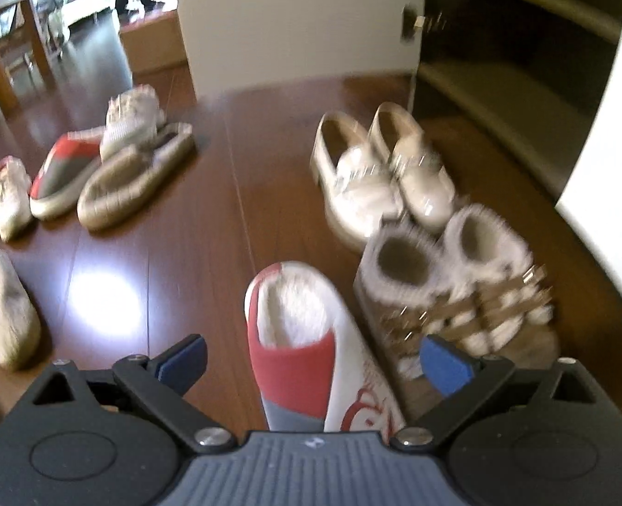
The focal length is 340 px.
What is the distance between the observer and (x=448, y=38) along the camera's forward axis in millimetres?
517

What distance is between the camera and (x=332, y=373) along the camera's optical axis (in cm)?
24.8

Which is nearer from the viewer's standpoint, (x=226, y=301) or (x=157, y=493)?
(x=157, y=493)

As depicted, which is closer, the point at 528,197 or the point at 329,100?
the point at 528,197

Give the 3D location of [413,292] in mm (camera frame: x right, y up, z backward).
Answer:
(91, -35, -298)

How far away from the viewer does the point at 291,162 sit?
566mm

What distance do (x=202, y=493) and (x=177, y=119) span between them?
798mm

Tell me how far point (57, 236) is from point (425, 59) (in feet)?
2.420

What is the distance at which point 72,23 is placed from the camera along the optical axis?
95.48 inches

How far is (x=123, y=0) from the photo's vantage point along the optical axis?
251.9cm

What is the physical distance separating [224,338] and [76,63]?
1.979 metres

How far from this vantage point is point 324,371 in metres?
0.249

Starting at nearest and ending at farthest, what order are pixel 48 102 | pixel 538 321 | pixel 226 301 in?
pixel 538 321, pixel 226 301, pixel 48 102

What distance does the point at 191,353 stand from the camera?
107 millimetres

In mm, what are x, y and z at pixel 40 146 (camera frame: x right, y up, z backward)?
(-774, 304, -727)

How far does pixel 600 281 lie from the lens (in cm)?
38.8

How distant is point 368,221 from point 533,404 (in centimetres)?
37.6

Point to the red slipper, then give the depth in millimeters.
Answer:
[308, 349], 257 millimeters
